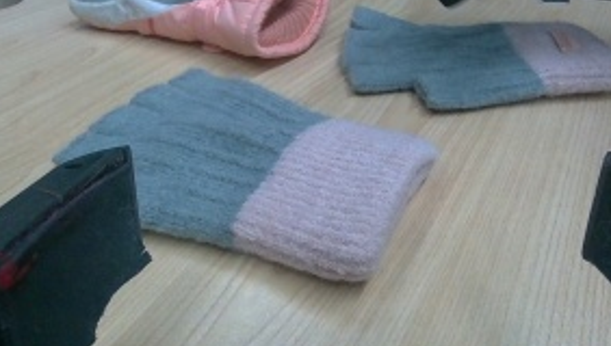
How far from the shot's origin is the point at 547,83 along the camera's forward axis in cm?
24.9

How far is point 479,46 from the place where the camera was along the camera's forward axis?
28.5cm

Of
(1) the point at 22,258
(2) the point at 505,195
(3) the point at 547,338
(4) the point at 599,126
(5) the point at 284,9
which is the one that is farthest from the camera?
(5) the point at 284,9

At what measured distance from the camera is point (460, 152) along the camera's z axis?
8.59 inches

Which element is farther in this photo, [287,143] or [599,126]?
[599,126]

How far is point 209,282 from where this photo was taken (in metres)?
0.164

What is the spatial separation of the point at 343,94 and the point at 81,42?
20.3cm

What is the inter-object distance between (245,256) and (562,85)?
0.196 metres

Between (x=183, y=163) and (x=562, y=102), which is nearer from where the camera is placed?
(x=183, y=163)

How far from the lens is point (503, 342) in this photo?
142mm

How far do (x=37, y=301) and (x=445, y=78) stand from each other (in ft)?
0.770

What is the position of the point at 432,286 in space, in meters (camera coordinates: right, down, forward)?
(0.043, 0.038, 0.159)

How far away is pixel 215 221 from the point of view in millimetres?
173

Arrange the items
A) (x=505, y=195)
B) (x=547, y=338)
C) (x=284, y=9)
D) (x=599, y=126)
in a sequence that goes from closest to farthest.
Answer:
(x=547, y=338)
(x=505, y=195)
(x=599, y=126)
(x=284, y=9)

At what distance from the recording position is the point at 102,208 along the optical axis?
8.0 centimetres

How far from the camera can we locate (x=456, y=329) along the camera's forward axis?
5.75 inches

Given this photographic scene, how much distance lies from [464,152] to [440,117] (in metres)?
0.031

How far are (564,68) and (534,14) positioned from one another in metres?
0.124

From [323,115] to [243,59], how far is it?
0.315 ft

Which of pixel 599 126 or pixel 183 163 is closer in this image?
pixel 183 163

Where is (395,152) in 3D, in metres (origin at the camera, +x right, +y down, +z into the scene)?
(0.035, -0.008, 0.182)

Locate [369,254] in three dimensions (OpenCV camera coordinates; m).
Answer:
(0.021, 0.026, 0.153)

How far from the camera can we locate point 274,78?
282 mm
